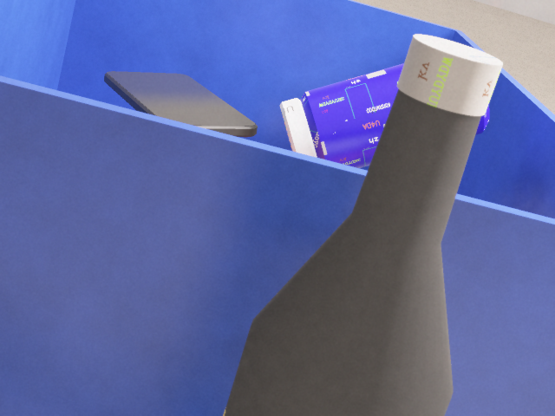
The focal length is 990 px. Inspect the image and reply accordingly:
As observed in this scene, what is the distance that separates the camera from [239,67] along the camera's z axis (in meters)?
1.026

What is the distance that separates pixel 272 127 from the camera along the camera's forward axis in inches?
41.36

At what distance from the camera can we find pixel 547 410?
494 mm

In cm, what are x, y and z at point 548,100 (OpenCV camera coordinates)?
(59.0, -23.5, 214.5)

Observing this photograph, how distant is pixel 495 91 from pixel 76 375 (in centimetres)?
49.7

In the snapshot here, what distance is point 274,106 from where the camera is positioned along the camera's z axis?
1.042 m

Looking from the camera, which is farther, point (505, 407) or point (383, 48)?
point (383, 48)

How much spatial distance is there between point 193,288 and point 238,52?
592 mm

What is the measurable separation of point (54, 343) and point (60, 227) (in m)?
0.060

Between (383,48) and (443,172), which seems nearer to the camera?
(443,172)

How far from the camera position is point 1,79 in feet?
1.405

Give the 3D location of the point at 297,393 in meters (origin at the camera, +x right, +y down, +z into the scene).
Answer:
(0.006, 0.061, 0.323)

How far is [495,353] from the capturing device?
0.481 m

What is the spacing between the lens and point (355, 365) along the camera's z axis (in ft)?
1.049

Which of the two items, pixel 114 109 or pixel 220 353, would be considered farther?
pixel 220 353

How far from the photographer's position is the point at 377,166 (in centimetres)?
32.4

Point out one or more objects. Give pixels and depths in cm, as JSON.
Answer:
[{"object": "phone", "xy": [179, 101], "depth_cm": 73.2}]

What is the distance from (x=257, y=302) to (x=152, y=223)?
6.3 cm
